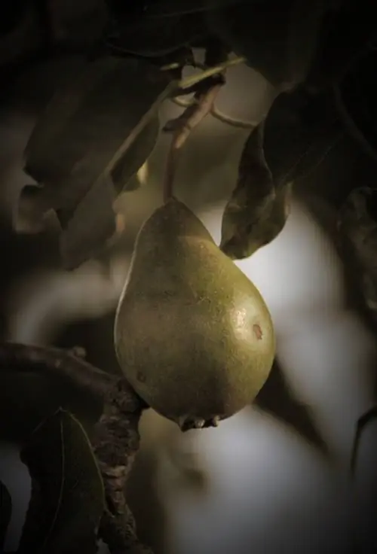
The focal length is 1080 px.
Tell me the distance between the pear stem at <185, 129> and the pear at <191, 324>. 9.4 cm
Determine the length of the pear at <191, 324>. 8.4 cm
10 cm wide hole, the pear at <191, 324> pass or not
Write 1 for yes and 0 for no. 1
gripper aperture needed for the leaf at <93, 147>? 4.4 cm
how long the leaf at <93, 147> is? 8.4 cm
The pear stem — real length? 5.6 cm
